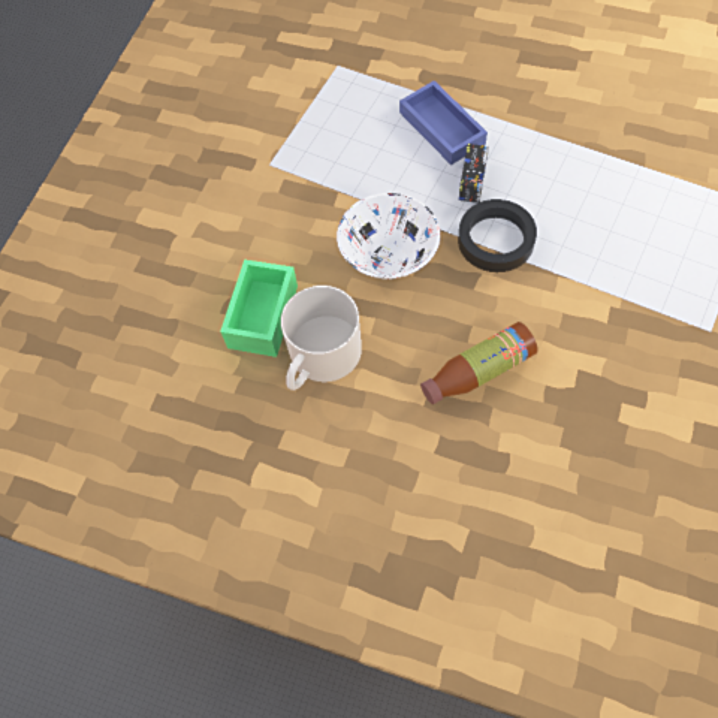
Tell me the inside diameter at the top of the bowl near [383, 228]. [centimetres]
13
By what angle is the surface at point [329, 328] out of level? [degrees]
0
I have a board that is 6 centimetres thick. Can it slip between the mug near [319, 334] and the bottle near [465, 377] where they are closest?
Yes
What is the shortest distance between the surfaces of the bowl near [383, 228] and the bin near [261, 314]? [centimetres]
7
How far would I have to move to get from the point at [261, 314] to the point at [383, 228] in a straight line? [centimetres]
21
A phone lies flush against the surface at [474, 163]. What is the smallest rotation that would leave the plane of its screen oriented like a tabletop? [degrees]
0
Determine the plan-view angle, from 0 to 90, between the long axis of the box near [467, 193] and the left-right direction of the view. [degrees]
78
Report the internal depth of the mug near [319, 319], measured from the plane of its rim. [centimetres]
7
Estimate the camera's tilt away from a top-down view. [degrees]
27
